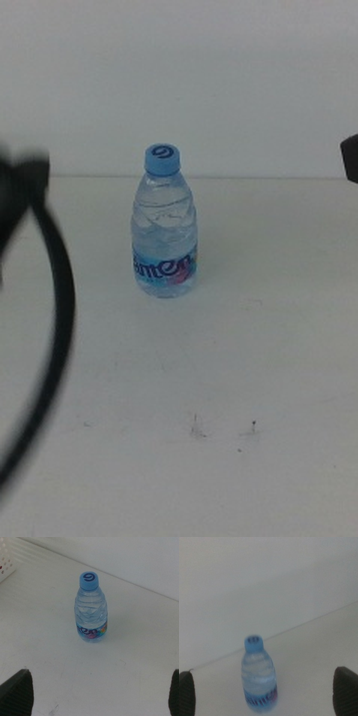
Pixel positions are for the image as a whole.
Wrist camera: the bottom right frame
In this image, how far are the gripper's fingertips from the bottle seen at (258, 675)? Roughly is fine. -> My estimate: 0.27 meters.
